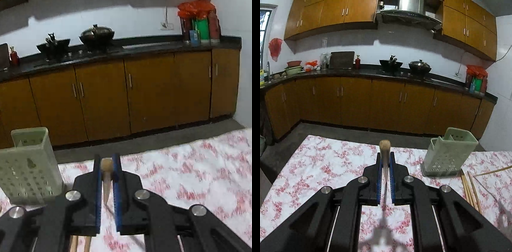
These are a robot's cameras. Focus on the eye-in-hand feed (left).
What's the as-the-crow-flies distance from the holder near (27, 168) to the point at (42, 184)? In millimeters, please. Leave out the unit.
46
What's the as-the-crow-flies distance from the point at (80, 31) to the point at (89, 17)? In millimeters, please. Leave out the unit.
177
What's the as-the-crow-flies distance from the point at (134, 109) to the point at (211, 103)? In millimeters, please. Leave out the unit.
789
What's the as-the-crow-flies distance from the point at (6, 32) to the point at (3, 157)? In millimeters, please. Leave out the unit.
1969
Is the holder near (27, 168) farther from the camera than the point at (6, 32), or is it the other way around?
point at (6, 32)
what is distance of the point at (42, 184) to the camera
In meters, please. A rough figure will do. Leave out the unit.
0.30
